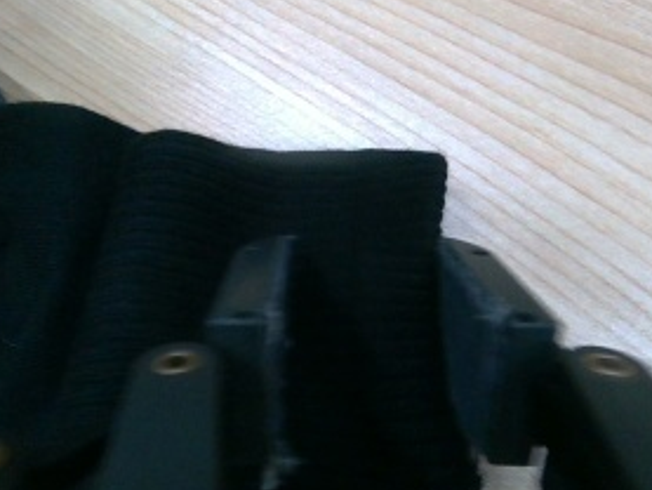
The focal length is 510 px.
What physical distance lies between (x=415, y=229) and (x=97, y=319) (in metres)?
0.06

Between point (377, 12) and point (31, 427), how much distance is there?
5.38 inches

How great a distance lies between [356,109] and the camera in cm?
13.8

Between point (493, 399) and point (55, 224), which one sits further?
point (55, 224)

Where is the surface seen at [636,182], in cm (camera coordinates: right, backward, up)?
(7.6, -12.8, 1.5)

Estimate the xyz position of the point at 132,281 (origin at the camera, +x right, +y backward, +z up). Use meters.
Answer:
(-0.034, -0.088, -0.006)

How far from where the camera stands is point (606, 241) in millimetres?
121

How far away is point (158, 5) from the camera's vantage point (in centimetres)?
15.5

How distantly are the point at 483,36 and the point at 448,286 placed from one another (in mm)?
91

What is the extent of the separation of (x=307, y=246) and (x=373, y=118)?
0.06 metres

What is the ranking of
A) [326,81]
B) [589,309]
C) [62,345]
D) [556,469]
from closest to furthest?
[556,469], [62,345], [589,309], [326,81]

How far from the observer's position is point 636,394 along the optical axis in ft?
0.20

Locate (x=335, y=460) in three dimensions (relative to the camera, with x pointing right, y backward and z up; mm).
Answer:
(2, -83, -35)

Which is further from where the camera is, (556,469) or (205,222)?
(205,222)

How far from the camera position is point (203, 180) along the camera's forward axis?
9.4 centimetres

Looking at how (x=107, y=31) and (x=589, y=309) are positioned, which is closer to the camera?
(x=589, y=309)

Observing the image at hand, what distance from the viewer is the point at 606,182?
0.13m

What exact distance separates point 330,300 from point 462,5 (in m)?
0.11

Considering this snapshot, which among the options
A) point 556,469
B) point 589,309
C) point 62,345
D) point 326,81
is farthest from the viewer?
point 326,81

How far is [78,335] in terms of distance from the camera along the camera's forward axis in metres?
0.09

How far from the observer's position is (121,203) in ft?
0.31

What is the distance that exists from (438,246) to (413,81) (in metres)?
0.06

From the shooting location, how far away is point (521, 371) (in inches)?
2.80
